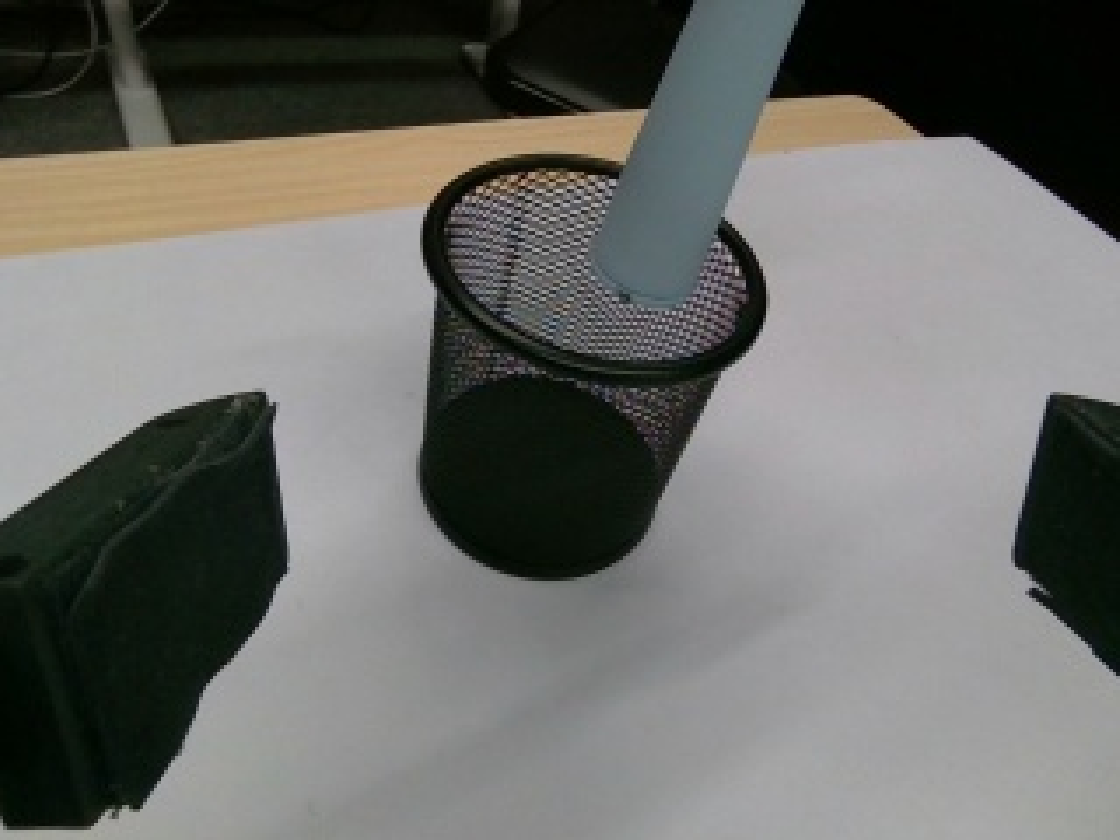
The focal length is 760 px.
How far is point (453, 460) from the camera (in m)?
0.220
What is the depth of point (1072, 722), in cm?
25.2
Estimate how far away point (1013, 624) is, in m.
0.273
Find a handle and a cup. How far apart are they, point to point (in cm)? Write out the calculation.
Handle: pixel (694, 148), depth ≈ 17.2 cm
Cup: pixel (589, 404), depth ≈ 18.2 cm
Difference in the image plane ≈ 6.3 cm
Depth difference = 18.2 − 17.2 = 1.0 cm
Straight-line distance = √(difference in the image plane² + depth difference²) = √(6.3² + 1.0²) = 6.4 cm
